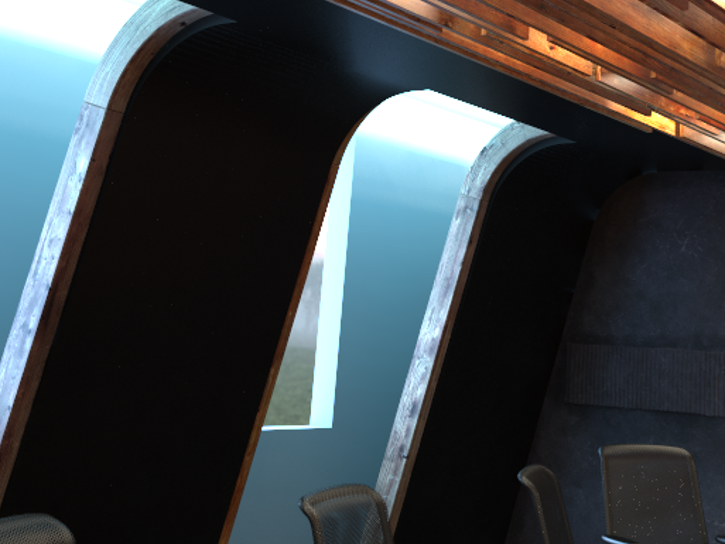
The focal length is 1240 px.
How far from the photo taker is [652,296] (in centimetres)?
942

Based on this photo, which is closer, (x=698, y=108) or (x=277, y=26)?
(x=277, y=26)

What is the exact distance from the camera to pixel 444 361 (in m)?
8.66

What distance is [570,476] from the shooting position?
9.74 metres

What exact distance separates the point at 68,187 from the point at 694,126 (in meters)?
3.31

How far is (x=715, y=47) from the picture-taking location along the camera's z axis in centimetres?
481

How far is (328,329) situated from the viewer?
9.26 meters

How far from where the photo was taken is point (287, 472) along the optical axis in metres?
8.80

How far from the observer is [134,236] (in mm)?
6186

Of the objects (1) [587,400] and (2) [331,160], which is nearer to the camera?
(2) [331,160]

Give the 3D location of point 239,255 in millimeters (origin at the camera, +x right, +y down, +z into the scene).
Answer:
(-652, -100, 6784)

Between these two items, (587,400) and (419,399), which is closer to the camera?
(419,399)

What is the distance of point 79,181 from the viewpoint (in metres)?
5.89

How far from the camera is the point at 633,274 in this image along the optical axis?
9.52m

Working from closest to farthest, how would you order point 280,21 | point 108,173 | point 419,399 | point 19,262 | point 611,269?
point 280,21 → point 108,173 → point 19,262 → point 419,399 → point 611,269

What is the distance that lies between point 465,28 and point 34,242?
3.13m

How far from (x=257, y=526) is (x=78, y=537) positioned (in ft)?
7.22

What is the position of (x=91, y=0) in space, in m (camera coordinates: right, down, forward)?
(-1.59, -1.58, 7.23)

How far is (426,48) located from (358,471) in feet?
14.5

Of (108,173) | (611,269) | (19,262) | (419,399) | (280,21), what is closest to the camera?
(280,21)

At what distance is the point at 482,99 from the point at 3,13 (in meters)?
2.66

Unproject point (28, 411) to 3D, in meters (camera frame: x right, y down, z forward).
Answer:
(-1.53, 0.62, 6.07)

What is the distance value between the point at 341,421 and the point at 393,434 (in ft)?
2.07
